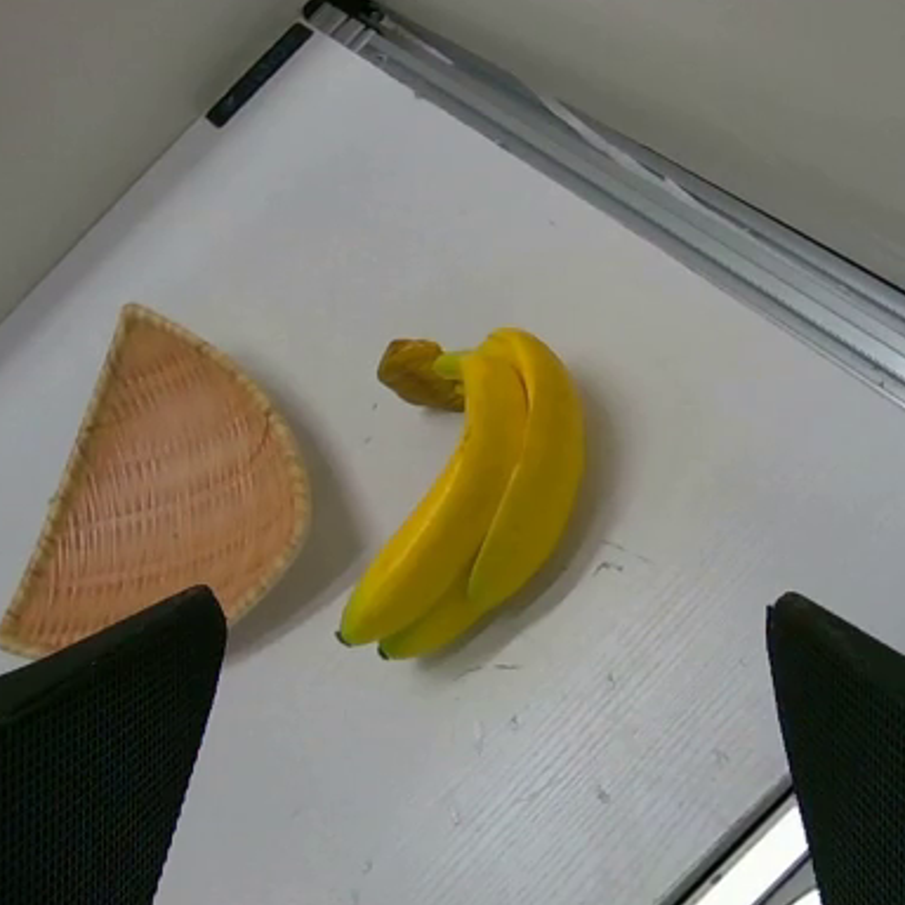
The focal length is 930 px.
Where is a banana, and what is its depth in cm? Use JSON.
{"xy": [439, 540], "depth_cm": 41.3}
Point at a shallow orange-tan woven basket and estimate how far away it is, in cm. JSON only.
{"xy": [182, 493], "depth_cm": 57.1}
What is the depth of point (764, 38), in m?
0.380
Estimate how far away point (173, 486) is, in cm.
57.5
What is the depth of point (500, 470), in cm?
41.9
